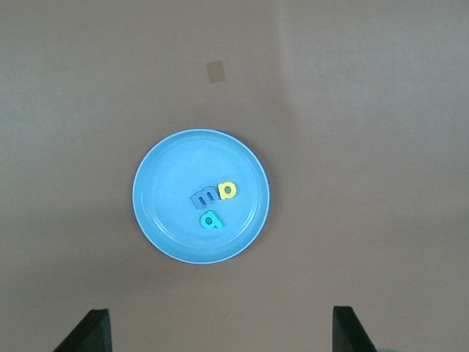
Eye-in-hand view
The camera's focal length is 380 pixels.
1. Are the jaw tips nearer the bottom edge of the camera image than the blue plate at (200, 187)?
Yes.
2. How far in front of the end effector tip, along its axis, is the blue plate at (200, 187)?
Along the gripper's pointing direction, the blue plate at (200, 187) lies ahead of the fingertips by 39.9 centimetres.
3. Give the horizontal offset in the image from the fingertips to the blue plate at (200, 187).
Compared with the fingertips, the blue plate at (200, 187) sits off to the side by 6.1 centimetres to the left.
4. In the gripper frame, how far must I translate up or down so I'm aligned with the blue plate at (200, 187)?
In the gripper frame, the vertical correction needed to align with the blue plate at (200, 187) is 0.5 centimetres up.
